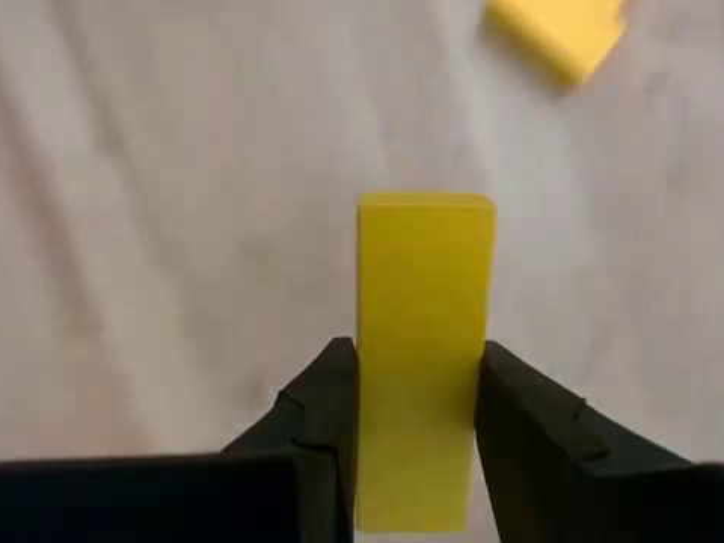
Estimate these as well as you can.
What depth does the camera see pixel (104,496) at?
I'd say 3.5 centimeters.
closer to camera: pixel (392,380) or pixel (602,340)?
Going with pixel (392,380).
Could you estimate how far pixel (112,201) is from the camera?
27.9 centimeters from the camera.
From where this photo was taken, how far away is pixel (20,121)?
Approximately 27.7 centimeters.
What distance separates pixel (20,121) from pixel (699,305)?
They're about 39.4 centimeters apart.
